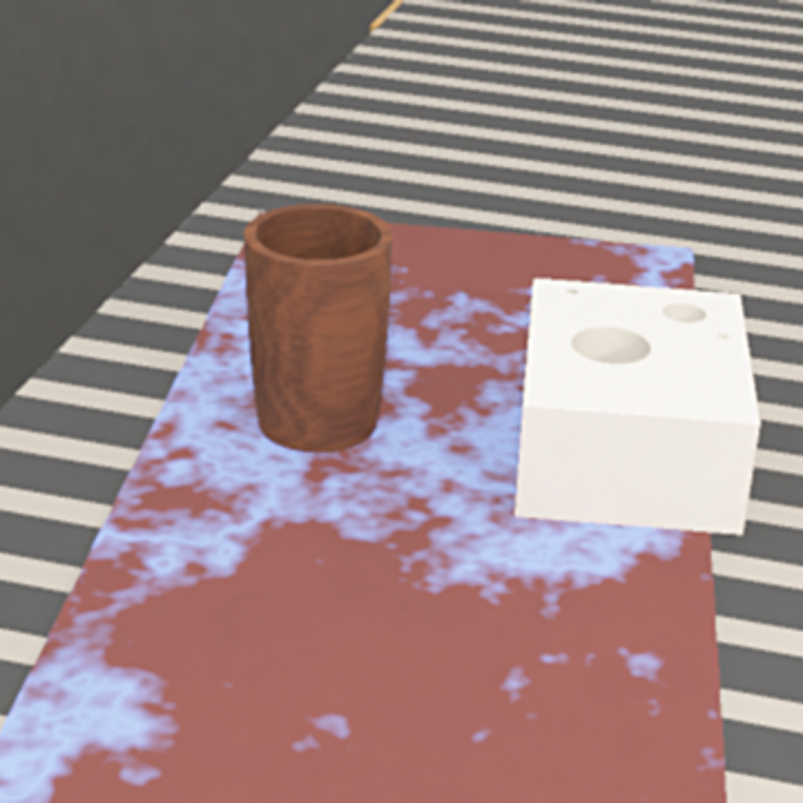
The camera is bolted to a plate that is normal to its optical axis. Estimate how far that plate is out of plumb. 30 degrees
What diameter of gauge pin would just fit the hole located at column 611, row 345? 33 mm
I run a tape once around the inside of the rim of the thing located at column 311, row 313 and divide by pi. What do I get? 50 mm
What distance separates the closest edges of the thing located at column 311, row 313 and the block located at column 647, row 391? 58 mm
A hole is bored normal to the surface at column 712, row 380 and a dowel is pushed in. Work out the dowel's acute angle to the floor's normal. 0 degrees
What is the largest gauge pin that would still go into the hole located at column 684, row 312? 19 mm
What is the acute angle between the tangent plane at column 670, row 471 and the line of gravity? 0 degrees
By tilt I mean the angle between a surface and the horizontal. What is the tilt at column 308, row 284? 90 degrees
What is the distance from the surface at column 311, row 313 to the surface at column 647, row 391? 134 mm
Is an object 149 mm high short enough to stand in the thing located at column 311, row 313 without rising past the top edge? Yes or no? no
